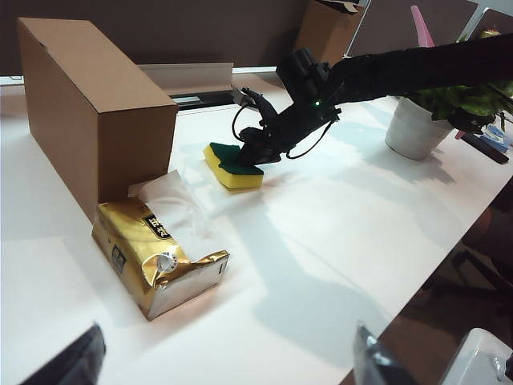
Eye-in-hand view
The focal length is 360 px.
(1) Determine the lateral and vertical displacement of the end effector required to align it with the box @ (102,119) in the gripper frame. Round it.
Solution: left by 15 cm, down by 3 cm
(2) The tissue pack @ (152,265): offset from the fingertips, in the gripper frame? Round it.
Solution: left by 11 cm, down by 17 cm, forward by 23 cm
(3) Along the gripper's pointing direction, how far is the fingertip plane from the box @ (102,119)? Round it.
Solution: 29 cm
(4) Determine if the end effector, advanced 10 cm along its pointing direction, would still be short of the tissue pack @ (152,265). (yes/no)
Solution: yes
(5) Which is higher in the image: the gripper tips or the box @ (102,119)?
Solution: the box @ (102,119)
